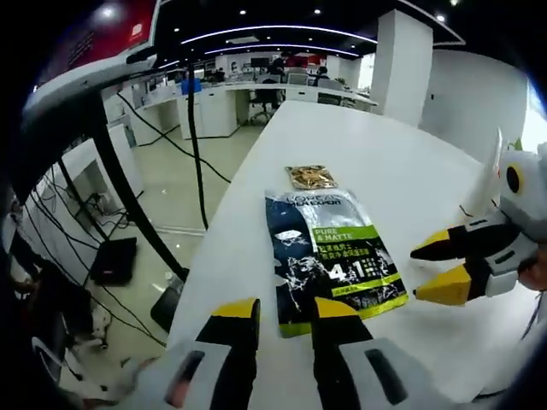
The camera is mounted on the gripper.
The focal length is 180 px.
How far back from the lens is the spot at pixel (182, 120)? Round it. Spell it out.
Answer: two hundred ten centimetres
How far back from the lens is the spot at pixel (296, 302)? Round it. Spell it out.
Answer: twelve centimetres
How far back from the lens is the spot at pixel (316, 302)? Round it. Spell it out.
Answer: ten centimetres
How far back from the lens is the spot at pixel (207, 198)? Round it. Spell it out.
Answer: one hundred thirty-four centimetres
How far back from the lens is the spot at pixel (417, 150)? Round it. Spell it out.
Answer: forty-three centimetres
